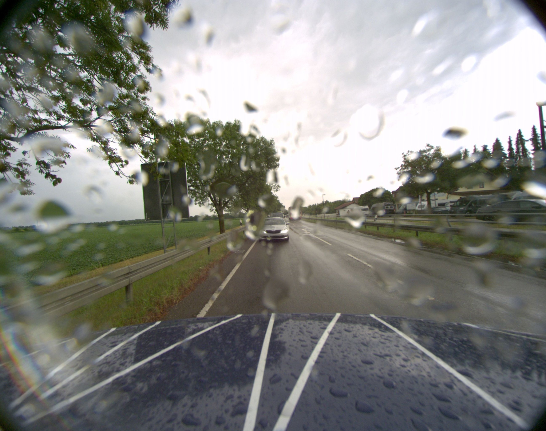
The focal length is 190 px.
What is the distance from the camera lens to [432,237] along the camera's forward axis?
1039 centimetres

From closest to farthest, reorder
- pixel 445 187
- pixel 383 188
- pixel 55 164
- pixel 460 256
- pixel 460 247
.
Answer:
pixel 55 164, pixel 460 256, pixel 460 247, pixel 445 187, pixel 383 188

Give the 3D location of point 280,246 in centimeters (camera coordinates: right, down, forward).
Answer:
(34, 156, 1038)

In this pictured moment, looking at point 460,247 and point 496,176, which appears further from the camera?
point 496,176

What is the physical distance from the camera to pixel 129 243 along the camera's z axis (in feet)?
77.9

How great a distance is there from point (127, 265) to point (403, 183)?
3335cm

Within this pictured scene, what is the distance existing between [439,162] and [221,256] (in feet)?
101

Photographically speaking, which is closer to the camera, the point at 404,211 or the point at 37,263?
the point at 37,263

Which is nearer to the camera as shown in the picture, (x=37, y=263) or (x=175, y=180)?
(x=175, y=180)

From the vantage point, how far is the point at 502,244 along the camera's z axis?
616 centimetres

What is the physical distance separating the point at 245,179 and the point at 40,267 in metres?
18.1

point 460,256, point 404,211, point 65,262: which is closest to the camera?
point 460,256

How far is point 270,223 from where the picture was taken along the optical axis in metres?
13.9

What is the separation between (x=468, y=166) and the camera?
77.5ft

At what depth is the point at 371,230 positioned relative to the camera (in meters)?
15.5

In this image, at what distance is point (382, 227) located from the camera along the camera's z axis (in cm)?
1317

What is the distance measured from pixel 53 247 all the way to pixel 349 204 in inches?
2613

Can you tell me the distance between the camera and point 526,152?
36878mm

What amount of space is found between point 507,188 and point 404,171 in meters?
25.6

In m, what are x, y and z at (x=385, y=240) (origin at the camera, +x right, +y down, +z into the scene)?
(6.32, 1.32, 10.89)

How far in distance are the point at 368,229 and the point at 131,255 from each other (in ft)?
67.9

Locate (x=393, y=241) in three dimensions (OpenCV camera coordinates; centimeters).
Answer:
(684, 135, 1100)

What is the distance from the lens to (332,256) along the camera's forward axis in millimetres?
7371
